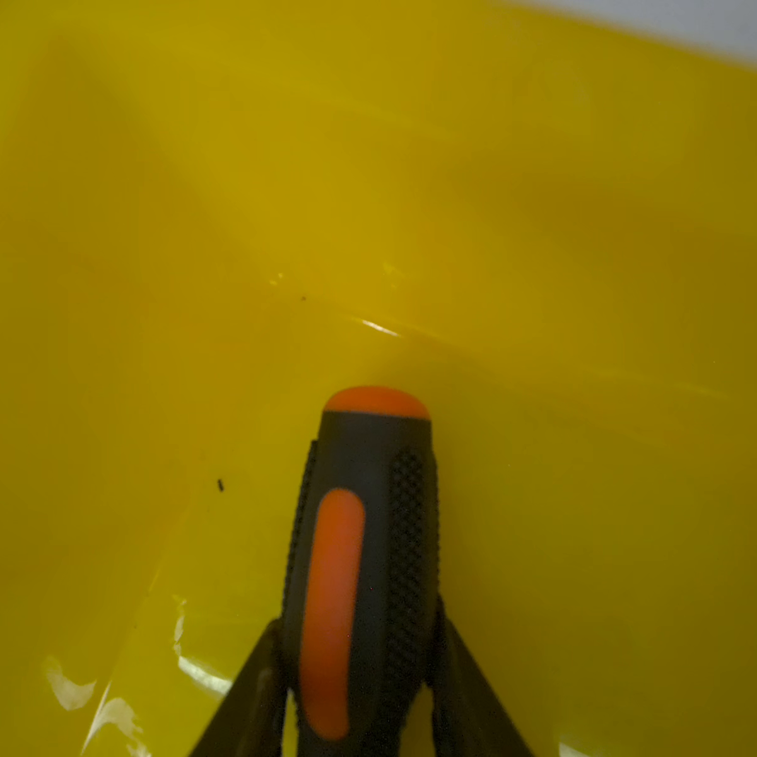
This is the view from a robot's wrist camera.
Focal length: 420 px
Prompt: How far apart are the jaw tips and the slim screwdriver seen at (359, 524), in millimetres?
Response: ~36 millimetres

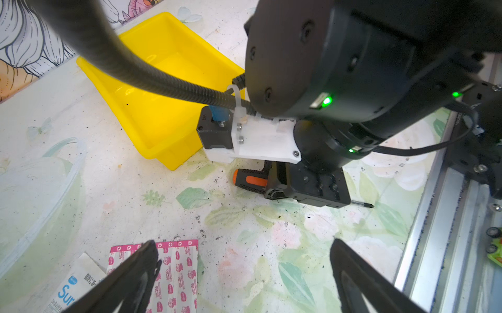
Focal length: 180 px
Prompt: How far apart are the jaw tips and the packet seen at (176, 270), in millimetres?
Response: ~182 millimetres

